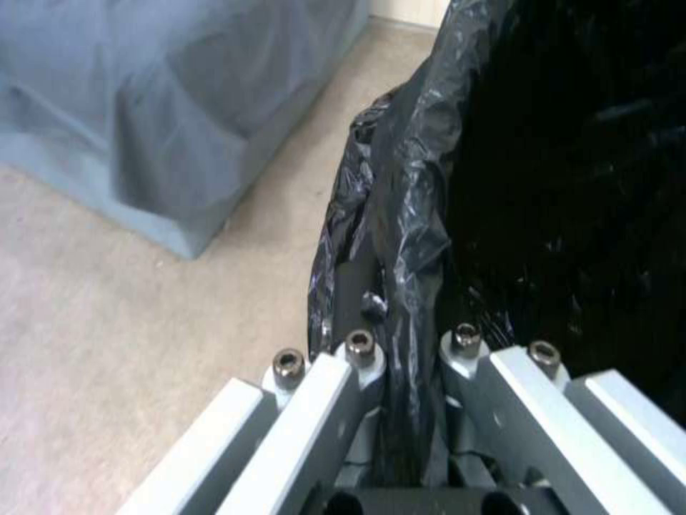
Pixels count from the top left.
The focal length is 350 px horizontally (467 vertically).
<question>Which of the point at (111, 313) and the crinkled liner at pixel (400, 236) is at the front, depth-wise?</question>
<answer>crinkled liner at pixel (400, 236)</answer>
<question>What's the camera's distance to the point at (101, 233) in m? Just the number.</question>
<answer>0.687</answer>
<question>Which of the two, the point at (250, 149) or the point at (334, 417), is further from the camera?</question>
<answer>point at (250, 149)</answer>
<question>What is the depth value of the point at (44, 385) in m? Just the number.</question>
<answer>0.533</answer>
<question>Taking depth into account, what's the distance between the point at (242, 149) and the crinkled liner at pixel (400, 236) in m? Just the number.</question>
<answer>0.481</answer>
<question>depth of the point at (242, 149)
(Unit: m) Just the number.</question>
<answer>0.537</answer>
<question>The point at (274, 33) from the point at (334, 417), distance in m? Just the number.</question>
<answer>0.592</answer>
